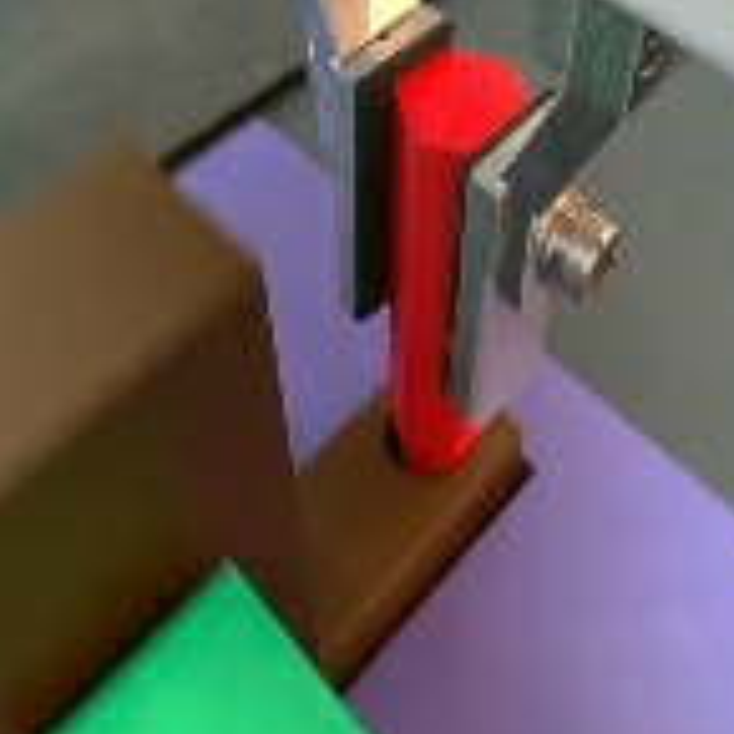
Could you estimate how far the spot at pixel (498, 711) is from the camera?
About 14.5 cm.
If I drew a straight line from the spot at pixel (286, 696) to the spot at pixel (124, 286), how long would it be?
About 4.0 cm apart.
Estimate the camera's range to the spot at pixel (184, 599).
I'd say 10.4 cm.
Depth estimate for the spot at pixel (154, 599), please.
10.0 cm or so.
